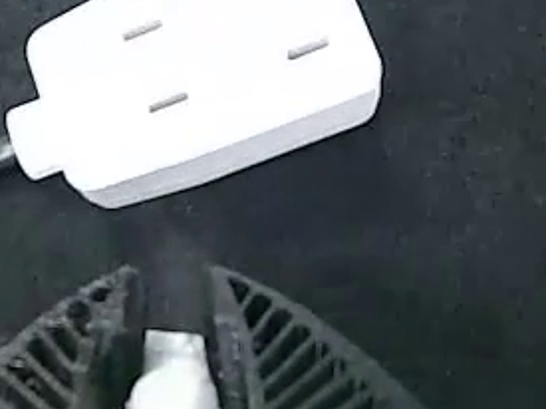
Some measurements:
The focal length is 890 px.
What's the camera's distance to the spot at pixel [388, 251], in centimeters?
15.4 centimeters.

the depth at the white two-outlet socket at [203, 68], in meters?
0.139 meters.

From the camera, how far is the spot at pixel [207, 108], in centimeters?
13.9 centimeters.

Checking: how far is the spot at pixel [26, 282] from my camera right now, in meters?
0.149 meters.

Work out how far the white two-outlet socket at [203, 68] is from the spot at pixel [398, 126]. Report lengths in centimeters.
3.9 centimeters.

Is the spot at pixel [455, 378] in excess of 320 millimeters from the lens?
No.

